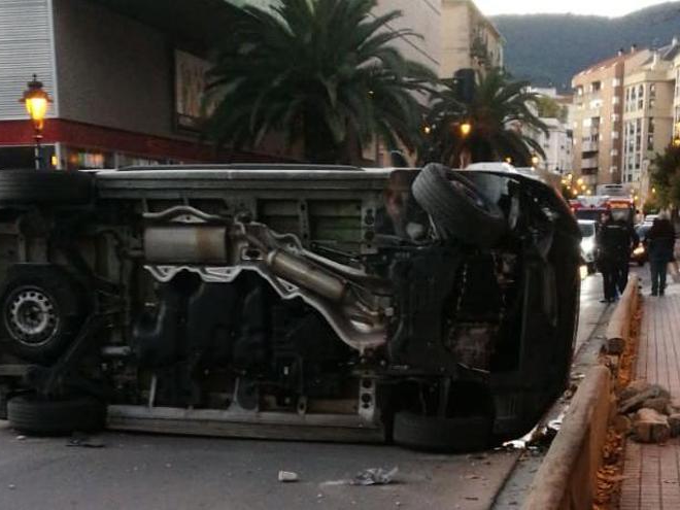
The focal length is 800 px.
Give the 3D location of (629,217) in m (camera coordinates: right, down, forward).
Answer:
(6.03, -0.77, 16.67)

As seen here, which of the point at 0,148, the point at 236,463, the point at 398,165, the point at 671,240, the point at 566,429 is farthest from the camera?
the point at 0,148

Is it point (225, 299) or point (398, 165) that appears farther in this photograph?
point (398, 165)

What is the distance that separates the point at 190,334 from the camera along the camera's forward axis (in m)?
5.73

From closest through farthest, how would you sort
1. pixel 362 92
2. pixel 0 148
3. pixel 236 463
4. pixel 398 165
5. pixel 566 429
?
pixel 566 429
pixel 236 463
pixel 398 165
pixel 0 148
pixel 362 92

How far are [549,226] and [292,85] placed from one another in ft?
65.3

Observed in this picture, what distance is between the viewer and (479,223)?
5158 millimetres

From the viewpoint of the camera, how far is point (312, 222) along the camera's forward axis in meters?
5.73

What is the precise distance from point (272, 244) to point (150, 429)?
1.68 meters

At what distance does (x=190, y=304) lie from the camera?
5.76 meters

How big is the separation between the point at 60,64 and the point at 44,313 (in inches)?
623

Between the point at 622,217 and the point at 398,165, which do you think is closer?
the point at 398,165

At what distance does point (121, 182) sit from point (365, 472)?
2.72m

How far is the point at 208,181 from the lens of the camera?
5733 millimetres

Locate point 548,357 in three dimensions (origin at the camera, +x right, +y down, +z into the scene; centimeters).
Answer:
(143, 70, 549)

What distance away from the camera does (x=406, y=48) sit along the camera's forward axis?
2000 inches

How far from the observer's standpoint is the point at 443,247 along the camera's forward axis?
5342 millimetres

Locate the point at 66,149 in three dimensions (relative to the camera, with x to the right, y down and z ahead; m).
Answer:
(-6.98, -2.68, 20.41)

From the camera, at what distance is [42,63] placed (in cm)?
1993

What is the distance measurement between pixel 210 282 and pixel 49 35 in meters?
16.4

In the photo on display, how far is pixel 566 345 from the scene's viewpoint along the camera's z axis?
18.4 ft

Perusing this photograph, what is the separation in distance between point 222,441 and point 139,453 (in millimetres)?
597
